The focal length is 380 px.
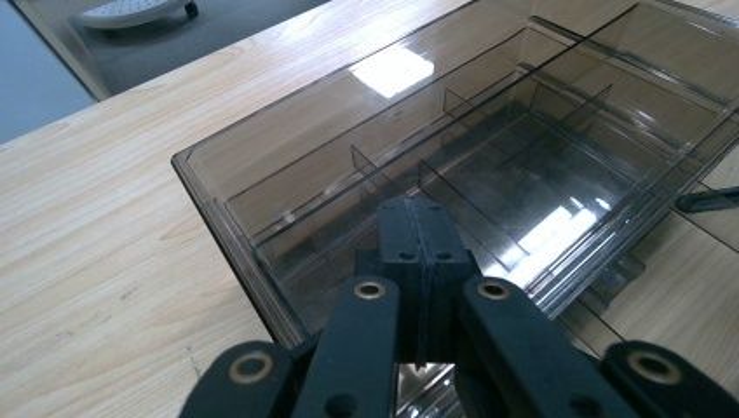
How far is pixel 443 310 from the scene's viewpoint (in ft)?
0.264

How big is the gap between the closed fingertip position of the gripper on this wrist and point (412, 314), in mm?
36

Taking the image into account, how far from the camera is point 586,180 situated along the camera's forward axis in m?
0.241

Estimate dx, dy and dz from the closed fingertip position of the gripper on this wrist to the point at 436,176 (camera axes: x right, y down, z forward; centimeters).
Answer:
(3.4, -2.9, 13.5)

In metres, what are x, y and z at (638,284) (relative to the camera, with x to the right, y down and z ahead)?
(0.149, 0.042, 0.207)

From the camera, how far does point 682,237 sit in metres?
0.221

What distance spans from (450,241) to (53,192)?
31.9 centimetres

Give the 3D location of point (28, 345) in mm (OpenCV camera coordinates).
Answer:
(-194, 78, 214)

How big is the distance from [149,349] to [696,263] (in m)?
0.310

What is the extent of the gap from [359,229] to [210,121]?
0.171 meters

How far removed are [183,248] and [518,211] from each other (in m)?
0.213

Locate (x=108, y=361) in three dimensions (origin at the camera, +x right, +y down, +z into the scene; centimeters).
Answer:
(-14.3, 8.3, 20.5)

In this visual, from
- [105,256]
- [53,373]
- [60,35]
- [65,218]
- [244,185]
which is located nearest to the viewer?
[244,185]

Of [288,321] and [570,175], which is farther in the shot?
[570,175]

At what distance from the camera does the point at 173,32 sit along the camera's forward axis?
1457mm

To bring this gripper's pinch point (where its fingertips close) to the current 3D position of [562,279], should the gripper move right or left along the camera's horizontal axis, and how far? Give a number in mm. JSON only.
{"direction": "right", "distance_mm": 36}

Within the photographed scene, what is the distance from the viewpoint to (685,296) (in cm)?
20.2

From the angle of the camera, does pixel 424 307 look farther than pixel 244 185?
No

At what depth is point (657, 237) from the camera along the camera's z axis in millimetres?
222

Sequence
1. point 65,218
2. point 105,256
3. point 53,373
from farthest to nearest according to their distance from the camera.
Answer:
1. point 65,218
2. point 105,256
3. point 53,373

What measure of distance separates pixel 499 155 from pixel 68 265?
29.2cm

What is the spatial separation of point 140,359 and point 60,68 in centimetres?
119.0

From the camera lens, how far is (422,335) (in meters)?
0.082

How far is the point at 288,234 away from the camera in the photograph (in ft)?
0.734

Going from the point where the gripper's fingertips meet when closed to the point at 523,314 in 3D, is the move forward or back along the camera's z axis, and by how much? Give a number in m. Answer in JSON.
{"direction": "back", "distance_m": 0.050}

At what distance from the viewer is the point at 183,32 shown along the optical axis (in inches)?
57.12
